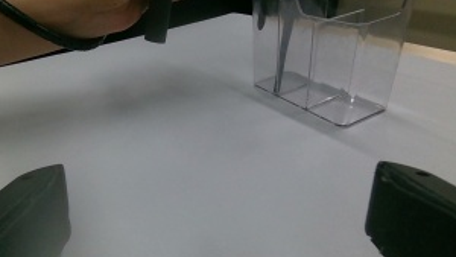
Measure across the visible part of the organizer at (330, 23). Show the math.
Real span ~ 12.8 cm
Edge pixels: (255, 47), (399, 57)
Apparent span = sqrt((399 - 255)**2 + (57 - 47)**2) = 144 px
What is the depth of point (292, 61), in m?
0.30
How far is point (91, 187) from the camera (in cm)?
25.2
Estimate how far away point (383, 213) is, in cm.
8.5
